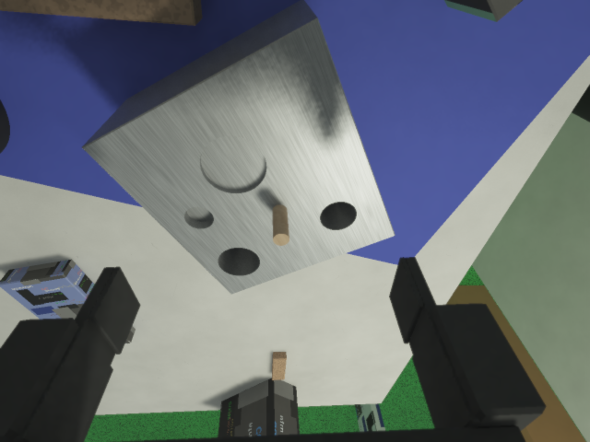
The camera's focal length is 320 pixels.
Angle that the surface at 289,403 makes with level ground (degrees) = 90
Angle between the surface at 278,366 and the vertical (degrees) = 90
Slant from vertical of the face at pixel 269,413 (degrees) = 0
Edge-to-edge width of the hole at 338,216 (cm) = 2
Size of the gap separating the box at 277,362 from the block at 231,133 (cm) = 19
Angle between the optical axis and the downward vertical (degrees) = 40
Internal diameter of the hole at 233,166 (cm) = 3
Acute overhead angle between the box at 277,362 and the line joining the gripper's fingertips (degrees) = 85
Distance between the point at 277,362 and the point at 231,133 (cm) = 31
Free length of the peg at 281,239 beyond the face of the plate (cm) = 2
